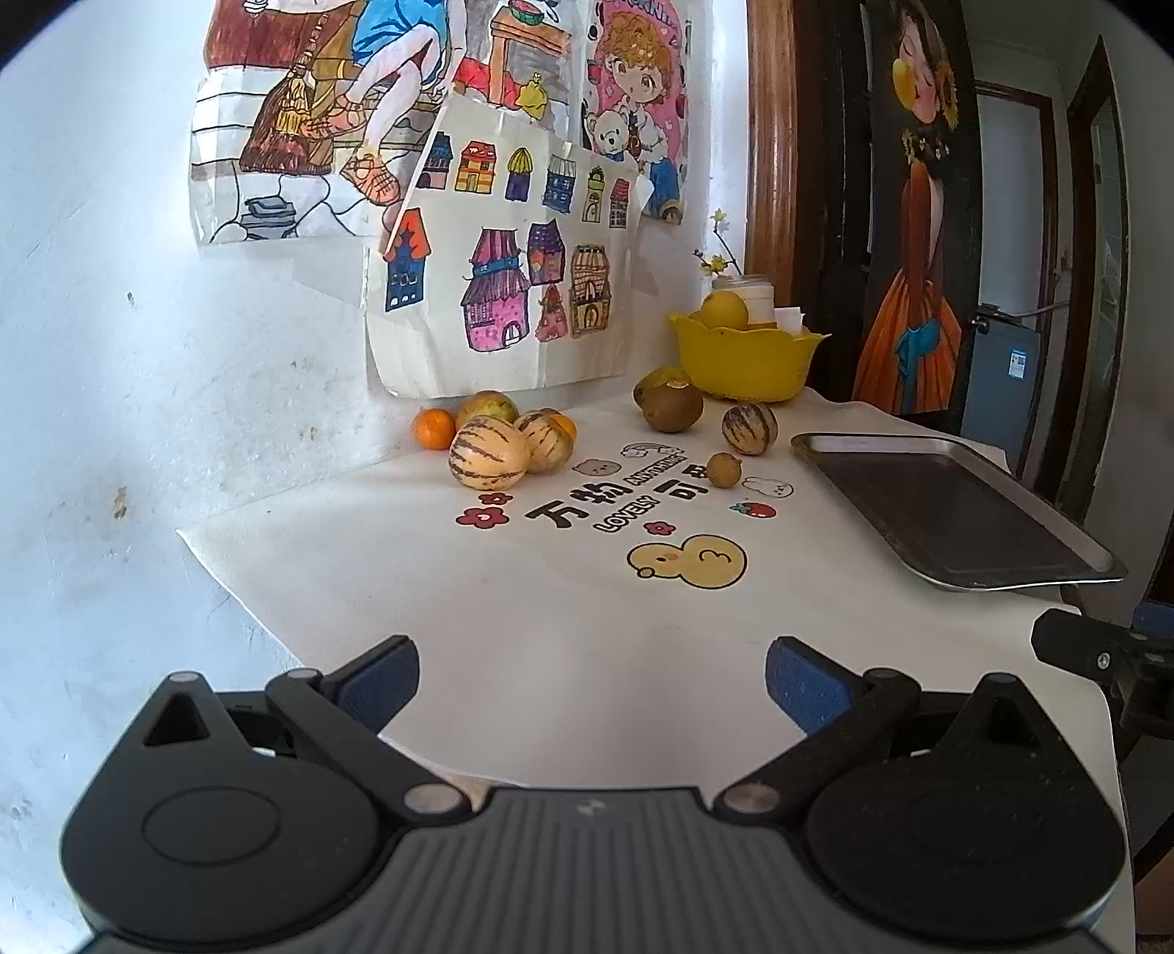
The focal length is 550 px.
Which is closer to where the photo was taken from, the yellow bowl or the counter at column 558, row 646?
counter
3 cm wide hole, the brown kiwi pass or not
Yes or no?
No.
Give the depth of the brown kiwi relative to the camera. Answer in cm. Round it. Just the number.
50
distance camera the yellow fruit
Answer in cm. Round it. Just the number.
59
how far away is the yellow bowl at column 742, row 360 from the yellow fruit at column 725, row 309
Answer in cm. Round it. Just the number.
7
